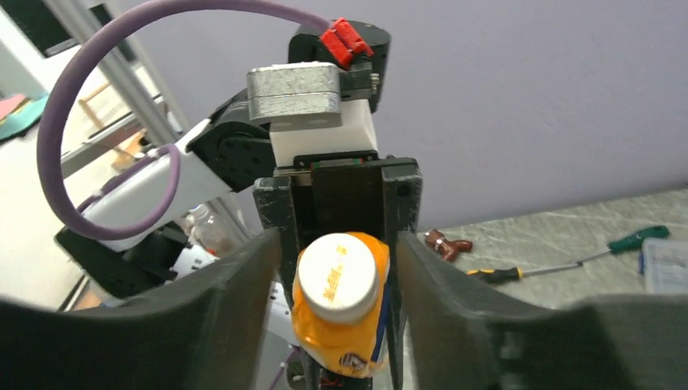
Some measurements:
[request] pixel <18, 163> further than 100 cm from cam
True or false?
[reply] True
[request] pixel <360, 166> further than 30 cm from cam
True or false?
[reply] False
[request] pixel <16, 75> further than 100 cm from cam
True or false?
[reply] True
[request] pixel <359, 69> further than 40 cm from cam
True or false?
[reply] False
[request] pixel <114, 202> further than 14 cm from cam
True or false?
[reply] True
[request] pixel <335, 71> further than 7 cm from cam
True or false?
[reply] True
